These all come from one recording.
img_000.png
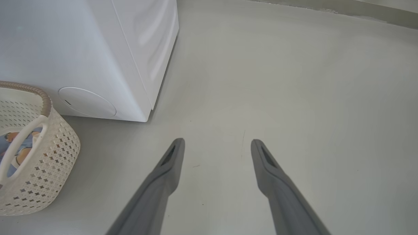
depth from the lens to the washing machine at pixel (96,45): 215 mm
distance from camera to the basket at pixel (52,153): 277 mm
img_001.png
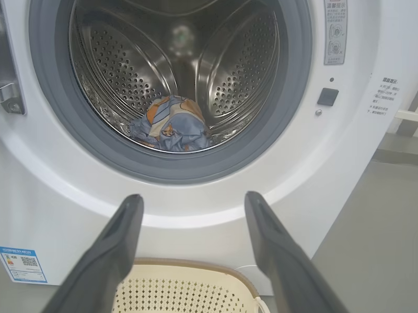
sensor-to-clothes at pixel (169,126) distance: 498 mm
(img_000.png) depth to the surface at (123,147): 365 mm
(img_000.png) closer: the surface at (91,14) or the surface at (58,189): The surface at (91,14)
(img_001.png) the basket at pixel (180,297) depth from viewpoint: 478 mm
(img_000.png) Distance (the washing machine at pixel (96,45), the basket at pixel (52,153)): 206 mm
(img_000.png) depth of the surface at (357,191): 320 mm
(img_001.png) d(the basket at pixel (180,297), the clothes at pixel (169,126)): 326 mm
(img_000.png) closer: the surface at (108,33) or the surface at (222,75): The surface at (108,33)
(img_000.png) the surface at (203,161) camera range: 350 mm
